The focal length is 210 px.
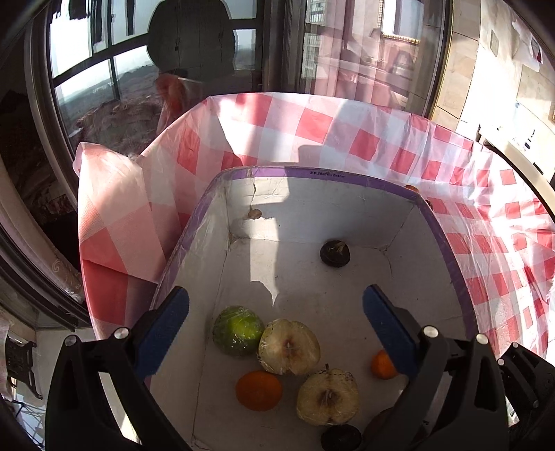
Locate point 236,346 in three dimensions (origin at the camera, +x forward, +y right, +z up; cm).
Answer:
(19.1, -4.1, -11.9)

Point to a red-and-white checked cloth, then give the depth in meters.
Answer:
[347, 139], 0.364 meters

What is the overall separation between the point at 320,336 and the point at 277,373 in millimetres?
73

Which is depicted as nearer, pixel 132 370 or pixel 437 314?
pixel 132 370

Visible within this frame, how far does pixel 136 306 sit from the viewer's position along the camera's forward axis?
124mm

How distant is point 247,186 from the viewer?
242 mm

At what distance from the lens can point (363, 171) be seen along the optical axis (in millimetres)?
407

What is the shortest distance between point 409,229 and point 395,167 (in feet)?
0.774

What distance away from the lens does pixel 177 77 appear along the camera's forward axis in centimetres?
49.1

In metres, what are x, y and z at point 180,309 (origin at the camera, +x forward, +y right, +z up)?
(0.094, -0.048, -0.040)

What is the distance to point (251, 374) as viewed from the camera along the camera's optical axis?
0.168 meters

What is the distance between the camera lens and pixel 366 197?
9.71 inches

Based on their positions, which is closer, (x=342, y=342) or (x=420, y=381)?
(x=420, y=381)

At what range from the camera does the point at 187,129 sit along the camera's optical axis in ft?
0.738

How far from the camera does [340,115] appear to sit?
332mm

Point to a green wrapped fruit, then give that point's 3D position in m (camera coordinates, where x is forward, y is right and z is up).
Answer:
(238, 330), at (0.196, -0.039, -0.102)

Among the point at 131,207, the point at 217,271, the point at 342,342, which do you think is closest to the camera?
the point at 131,207

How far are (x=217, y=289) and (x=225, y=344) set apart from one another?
7.8cm

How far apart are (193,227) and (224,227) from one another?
8.9 centimetres
